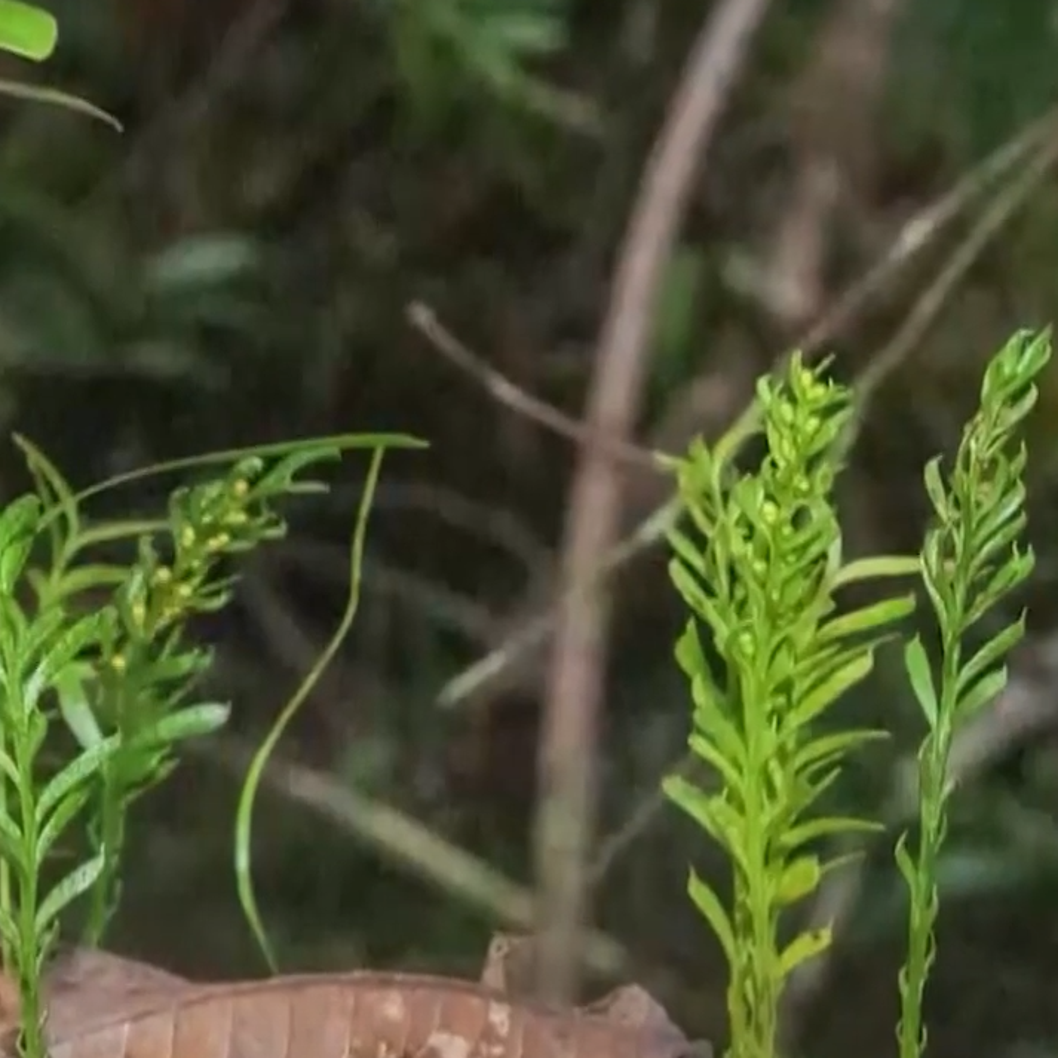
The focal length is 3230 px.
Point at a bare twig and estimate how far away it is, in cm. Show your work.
Position in the image: (521, 392)
Opposite edges: (407, 319), (664, 472)
Size in the image = √((664 − 407)² + (472 − 319)²) = 299 px
Real size ≈ 6.1 cm
Depth = focal length × real size / size in the image = 3230 × 6.1 / 299 = 65.9 cm
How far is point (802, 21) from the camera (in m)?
0.719
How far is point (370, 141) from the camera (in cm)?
74.6
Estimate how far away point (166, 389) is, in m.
0.758
